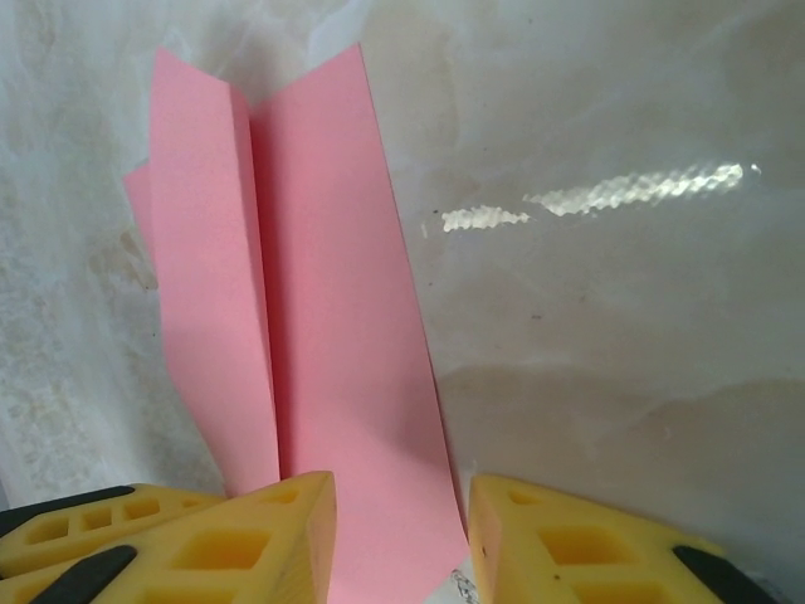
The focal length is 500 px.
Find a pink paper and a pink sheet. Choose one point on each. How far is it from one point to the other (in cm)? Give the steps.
Pink paper: at (205, 238), depth ≈ 11.9 cm
Pink sheet: at (359, 418), depth ≈ 10.7 cm
Gap across the image ≈ 5.6 cm
Depth gap = 11.9 - 10.7 = 1.2 cm
Straight-line distance = √(gap across the image² + depth gap²) = √(5.6² + 1.2²) = 5.7 cm
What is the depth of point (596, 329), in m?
0.069
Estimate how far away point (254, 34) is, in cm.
9.7
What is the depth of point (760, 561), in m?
0.063
